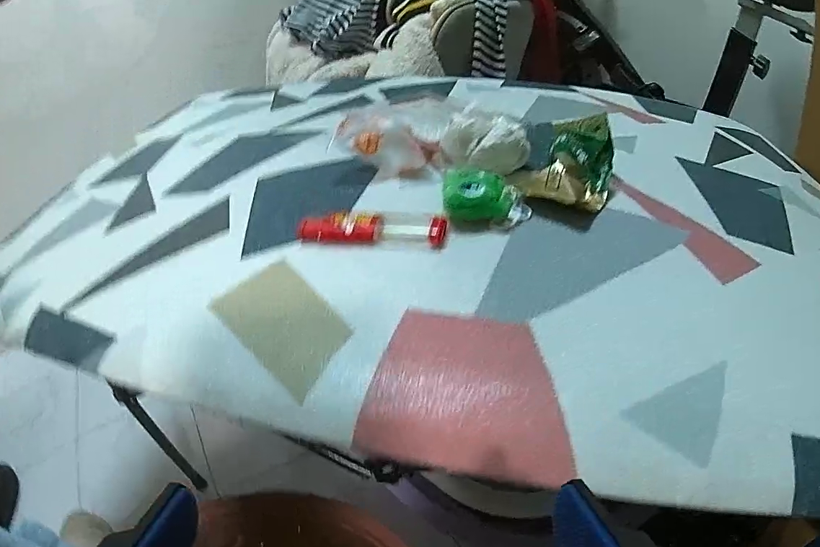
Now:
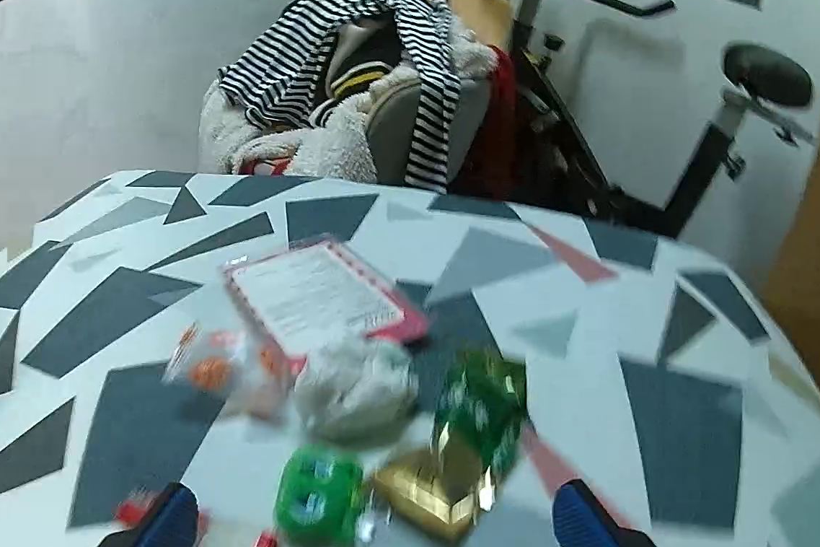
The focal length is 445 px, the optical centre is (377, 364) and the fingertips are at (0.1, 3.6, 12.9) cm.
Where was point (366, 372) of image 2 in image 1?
[497, 123]
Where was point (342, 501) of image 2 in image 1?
[496, 190]
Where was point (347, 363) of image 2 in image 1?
[481, 118]
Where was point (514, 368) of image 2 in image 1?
[600, 127]
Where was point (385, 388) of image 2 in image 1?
[512, 131]
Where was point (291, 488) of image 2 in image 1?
[455, 183]
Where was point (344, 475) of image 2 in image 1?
[492, 178]
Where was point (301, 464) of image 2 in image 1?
[457, 174]
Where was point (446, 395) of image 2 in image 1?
[553, 144]
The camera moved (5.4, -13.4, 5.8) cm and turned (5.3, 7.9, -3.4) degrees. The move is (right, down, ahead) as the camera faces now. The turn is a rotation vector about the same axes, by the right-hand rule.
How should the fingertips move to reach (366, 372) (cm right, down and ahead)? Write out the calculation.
Match in image 1: (497, 123)
Lens distortion: too large to triangulate
Depth by eye ≈ 22.0 cm
Right of the camera = (x − centre x) × depth ÷ focal length = (366 − 377) × 22.0 ÷ 445 = -0.5 cm
Down from the camera = (y − centre y) × depth ÷ focal length = (372 − 364) × 22.0 ÷ 445 = 0.4 cm
From the fingertips = (right, down, depth) − fingertips = (-0.5, 0.4, 22.0) − (0.1, 3.6, 12.9) = (-0.6, -3.2, 9.1) cm
Between the fingers? no
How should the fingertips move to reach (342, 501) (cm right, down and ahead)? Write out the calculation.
Match in image 1: (496, 190)
Lens distortion: too large to triangulate
Depth by eye ≈ 18.8 cm
Right of the camera ≈ -1.5 cm
Down from the camera ≈ 6.0 cm
From the fingertips = (right, down, depth) − fingertips = (-1.5, 6.0, 18.8) − (0.1, 3.6, 12.9) = (-1.6, 2.4, 5.9) cm
Between the fingers? no
